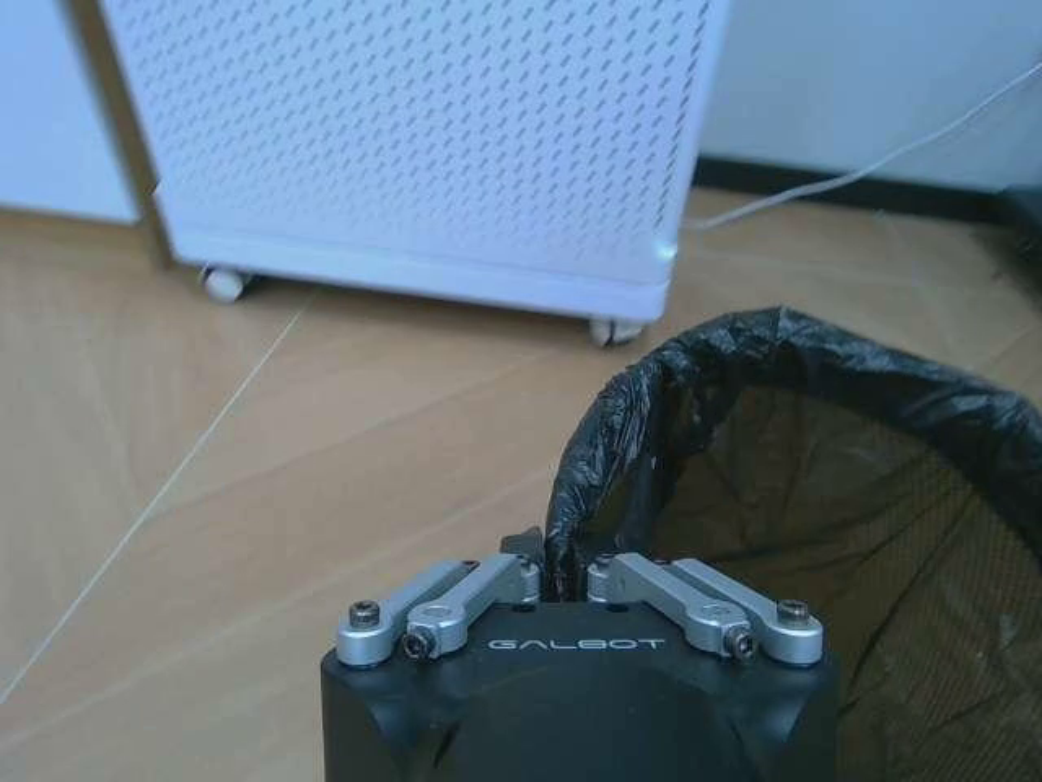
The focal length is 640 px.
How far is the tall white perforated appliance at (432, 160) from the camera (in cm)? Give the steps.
Physical size ≈ 54.2 cm
Edge pixels: (155, 160), (694, 160)
Size in pixels = 694 − 155 = 539 px
Depth = focal length × physical size ÷ size in pixels = 640 × 54.2 ÷ 539 = 64.4 cm
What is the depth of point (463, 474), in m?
0.59
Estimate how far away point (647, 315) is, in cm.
68.5
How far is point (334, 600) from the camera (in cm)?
48.8
